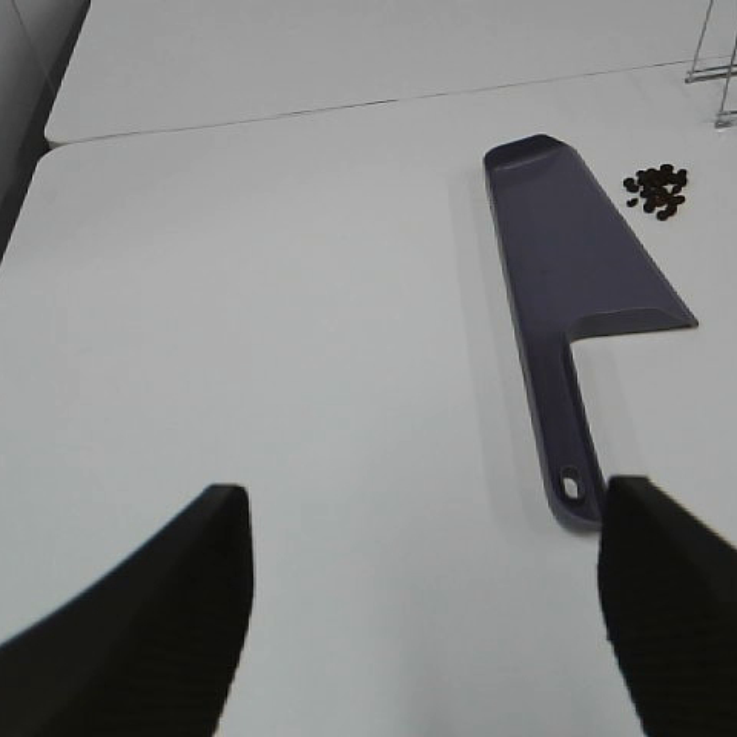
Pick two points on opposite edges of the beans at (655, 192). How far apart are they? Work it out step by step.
Real span: about 3.8 cm
Opposite edges: (628, 192), (680, 192)
Span in the image = 680 - 628 = 52 px
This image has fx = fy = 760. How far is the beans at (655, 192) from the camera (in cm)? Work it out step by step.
Depth = focal length * real span / span in the image = 760 * 3.8 / 52 = 55.5 cm
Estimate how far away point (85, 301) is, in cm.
53.3
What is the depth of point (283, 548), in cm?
39.4
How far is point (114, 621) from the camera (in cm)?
7.9
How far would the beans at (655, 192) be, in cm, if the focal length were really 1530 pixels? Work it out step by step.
Depth = focal length * real span / span in the image = 1530 * 3.8 / 52 = 111.8 cm
